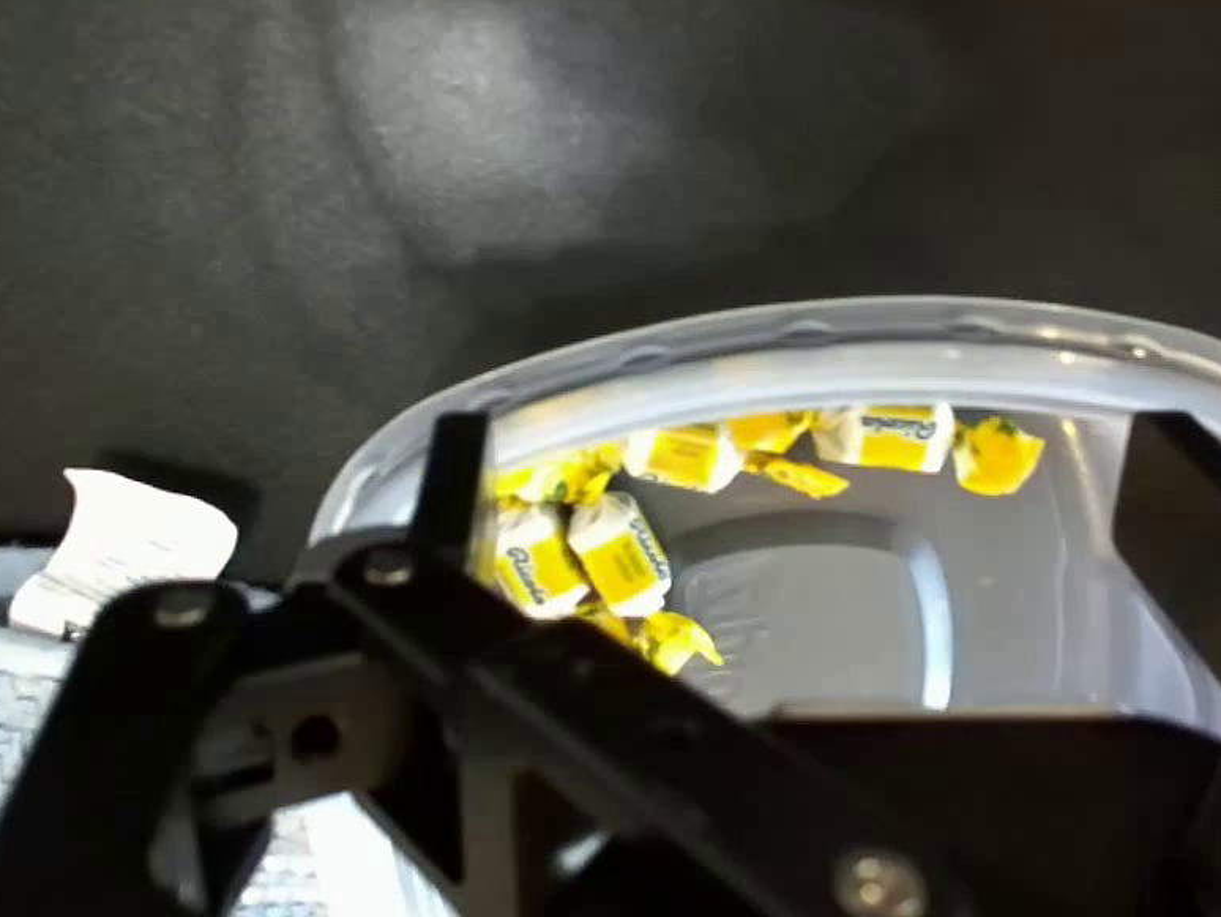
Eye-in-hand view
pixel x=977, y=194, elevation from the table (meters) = 0.00
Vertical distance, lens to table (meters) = 0.21
